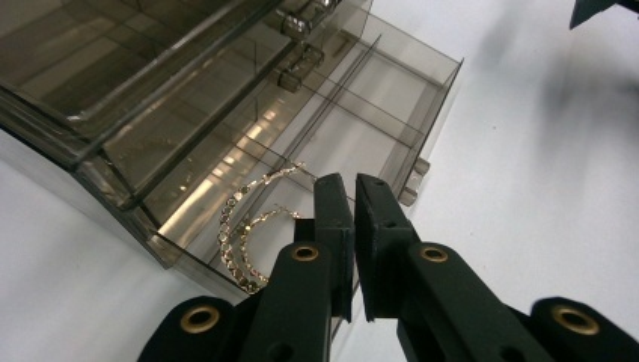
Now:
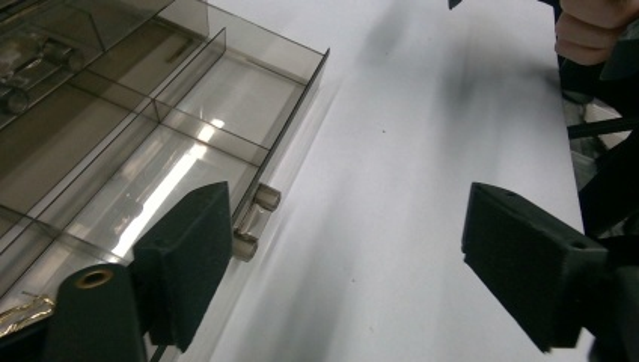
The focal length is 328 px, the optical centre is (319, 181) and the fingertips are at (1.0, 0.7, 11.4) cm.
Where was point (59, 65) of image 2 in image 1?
[313, 63]
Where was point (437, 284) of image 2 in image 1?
[533, 246]
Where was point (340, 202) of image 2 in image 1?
[463, 177]
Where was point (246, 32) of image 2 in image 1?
[392, 37]
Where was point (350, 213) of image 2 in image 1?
[470, 186]
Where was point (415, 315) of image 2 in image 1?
[515, 264]
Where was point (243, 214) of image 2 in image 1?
[405, 175]
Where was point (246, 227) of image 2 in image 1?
[408, 183]
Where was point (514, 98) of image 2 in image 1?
[609, 110]
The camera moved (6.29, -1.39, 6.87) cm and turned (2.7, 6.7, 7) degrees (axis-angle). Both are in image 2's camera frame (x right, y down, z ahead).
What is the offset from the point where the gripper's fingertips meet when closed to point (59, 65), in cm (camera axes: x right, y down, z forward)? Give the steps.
Match in image 1: (313, 63)
Lens distortion: small
Without the rotation = (313, 63) rotated by (-2.7, -6.7, -7) degrees = (261, 83)
Parallax in x = 261 − 59 = 202 px
Pixels from centre = 261 − 319 = -58 px
Depth = (focal length × move right − pixels from centre × move ahead) ÷ parallax = (328 × 6.29 − (-58) × 6.87) ÷ 202 = (2063.12 − (-398.46)) ÷ 202 = 2461.58 ÷ 202 = 12.2 cm
Right of the camera = (x − centre x) × depth ÷ focal length = (59 − 319) × 12.2 ÷ 328 = -9.7 cm
Down from the camera = (y − centre y) × depth ÷ focal length = (65 − 181) × 12.2 ÷ 328 = -4.3 cm
From the fingertips = (right, down, depth) − fingertips = (-9.7, -4.3, 12.2) − (1.0, 0.7, 11.4) = (-10.7, -5.0, 0.8) cm
Would closing now pinch that exact spot? no
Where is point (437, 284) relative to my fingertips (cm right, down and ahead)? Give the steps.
Match in image 1: (533, 246)
Lens distortion: small
Without the rotation = (533, 246) rotated by (-2.7, -6.7, -7) degrees = (490, 234)
Parallax in x = 490 − 437 = 53 px
Pixels from centre = 490 − 319 = 171 px
Depth = (focal length × move right − pixels from centre × move ahead) ÷ parallax = (328 × 6.29 − 171 × 6.87) ÷ 53 = (2063.12 − 1174.77) ÷ 53 = 888.35 ÷ 53 = 16.8 cm
Right of the camera = (x − centre x) × depth ÷ focal length = (437 − 319) × 16.8 ÷ 328 = 6.0 cm
Down from the camera = (y − centre y) × depth ÷ focal length = (284 − 181) × 16.8 ÷ 328 = 5.3 cm
From the fingertips = (right, down, depth) − fingertips = (6.0, 5.3, 16.8) − (1.0, 0.7, 11.4) = (5.0, 4.6, 5.4) cm
Would closing now pinch that exact spot? no
